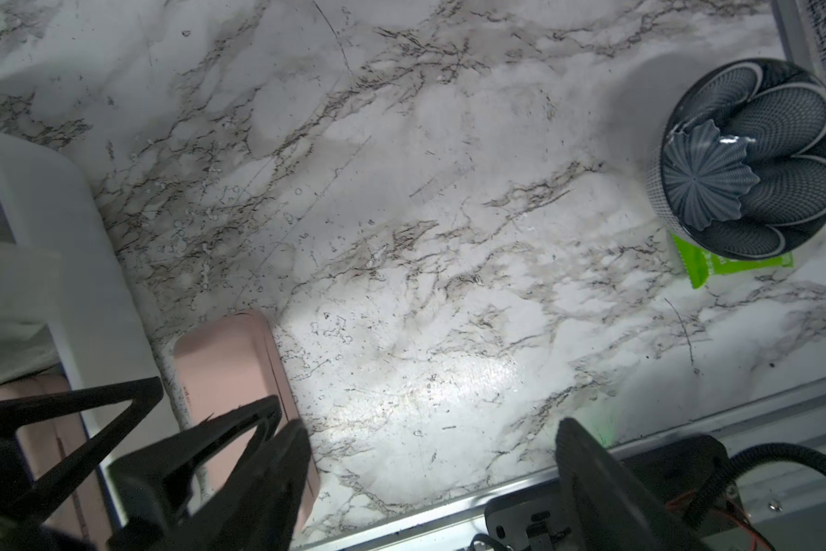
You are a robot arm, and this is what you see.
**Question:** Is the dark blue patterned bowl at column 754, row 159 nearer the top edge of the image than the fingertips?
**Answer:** Yes.

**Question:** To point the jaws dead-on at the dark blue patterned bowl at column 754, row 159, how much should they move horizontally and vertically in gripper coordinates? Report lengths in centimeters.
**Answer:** The gripper should go 23.2 cm to the right and 5.2 cm up.

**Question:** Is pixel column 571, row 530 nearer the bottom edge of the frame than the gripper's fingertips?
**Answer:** Yes.

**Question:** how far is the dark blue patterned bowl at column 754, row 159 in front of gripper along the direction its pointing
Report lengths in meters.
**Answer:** About 0.174 m, forward only.

